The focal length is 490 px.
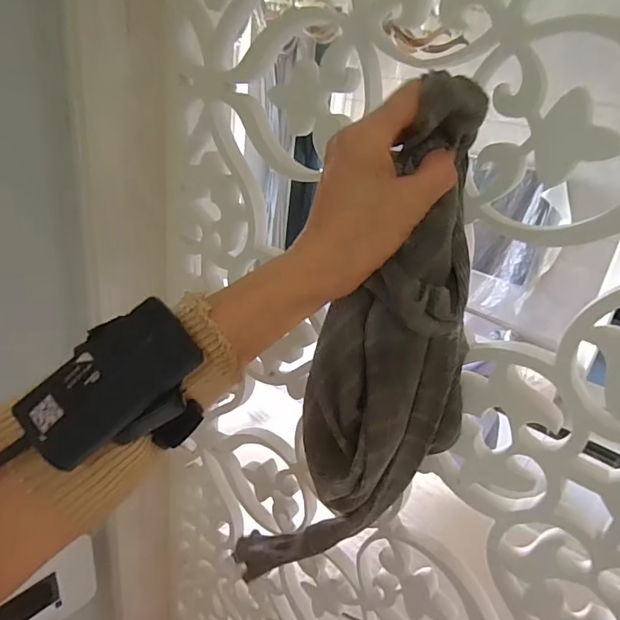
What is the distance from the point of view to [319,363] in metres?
0.346

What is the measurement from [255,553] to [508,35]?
1.604 feet

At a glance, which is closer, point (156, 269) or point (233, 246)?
point (233, 246)

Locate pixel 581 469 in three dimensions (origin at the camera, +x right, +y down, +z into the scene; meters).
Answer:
(0.179, 0.105, 0.327)

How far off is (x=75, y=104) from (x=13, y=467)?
363mm

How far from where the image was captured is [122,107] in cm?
47.3

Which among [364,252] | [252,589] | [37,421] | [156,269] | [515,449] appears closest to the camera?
[37,421]

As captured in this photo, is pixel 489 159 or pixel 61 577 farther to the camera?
pixel 61 577

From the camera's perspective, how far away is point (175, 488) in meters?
0.719

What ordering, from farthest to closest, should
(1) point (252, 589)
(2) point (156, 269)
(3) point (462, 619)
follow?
(1) point (252, 589)
(2) point (156, 269)
(3) point (462, 619)

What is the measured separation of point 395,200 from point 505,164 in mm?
91

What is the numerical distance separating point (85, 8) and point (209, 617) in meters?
0.765

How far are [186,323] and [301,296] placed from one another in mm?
62

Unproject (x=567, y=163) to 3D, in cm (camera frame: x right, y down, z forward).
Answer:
(14.9, -8.4, 28.5)

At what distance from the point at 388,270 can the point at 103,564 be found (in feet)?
2.077

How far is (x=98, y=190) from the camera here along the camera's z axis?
1.577 ft

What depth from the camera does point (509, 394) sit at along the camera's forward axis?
1.131ft

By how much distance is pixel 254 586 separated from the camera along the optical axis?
63.0 centimetres

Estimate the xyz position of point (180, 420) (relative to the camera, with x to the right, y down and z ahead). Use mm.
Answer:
(-65, 55, 247)

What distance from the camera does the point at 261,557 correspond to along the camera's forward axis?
0.495m

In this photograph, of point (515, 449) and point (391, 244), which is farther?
point (515, 449)

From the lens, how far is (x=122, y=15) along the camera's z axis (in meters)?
0.443

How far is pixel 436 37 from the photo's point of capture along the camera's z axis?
1.054 feet
